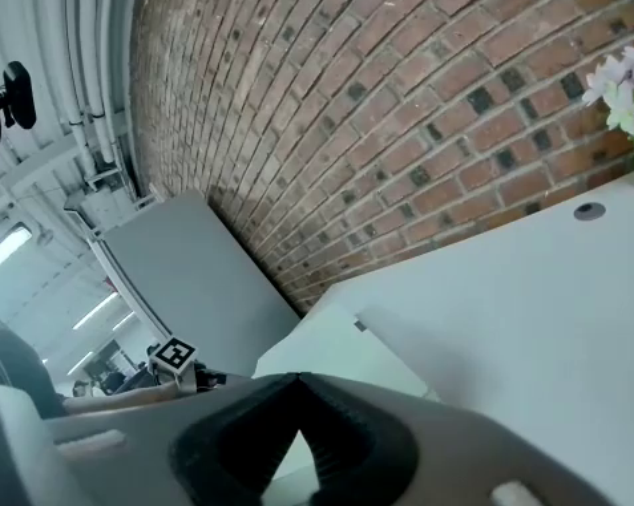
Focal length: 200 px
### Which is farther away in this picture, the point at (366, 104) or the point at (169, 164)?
The point at (169, 164) sits farther back.

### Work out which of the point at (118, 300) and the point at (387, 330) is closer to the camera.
Should be the point at (387, 330).

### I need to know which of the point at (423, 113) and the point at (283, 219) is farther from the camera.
The point at (283, 219) is further away.

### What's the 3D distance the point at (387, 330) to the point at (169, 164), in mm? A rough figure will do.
Estimated: 1468 mm.

